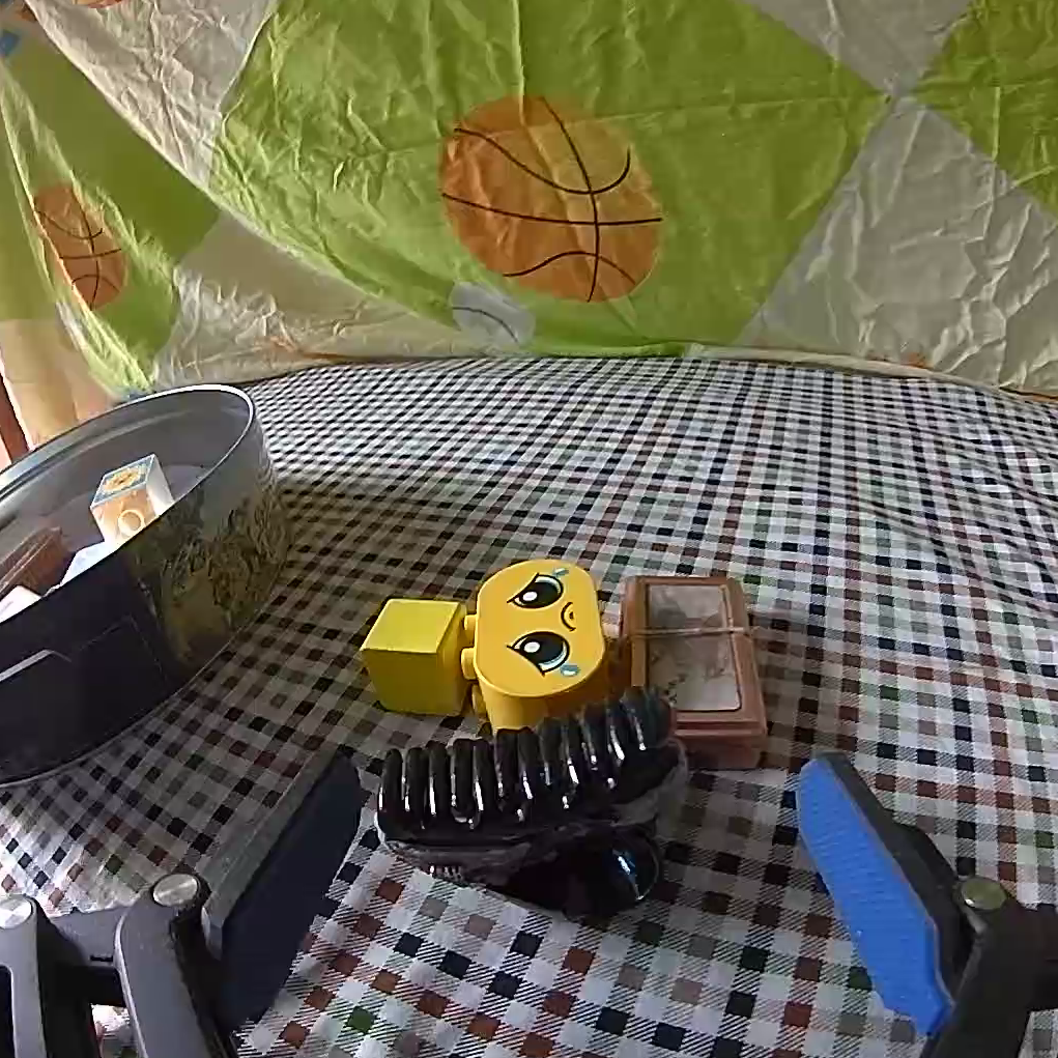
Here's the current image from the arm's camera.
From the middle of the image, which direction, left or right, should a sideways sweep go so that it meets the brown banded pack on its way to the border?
right
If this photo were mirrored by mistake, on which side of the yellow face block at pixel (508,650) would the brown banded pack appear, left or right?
left
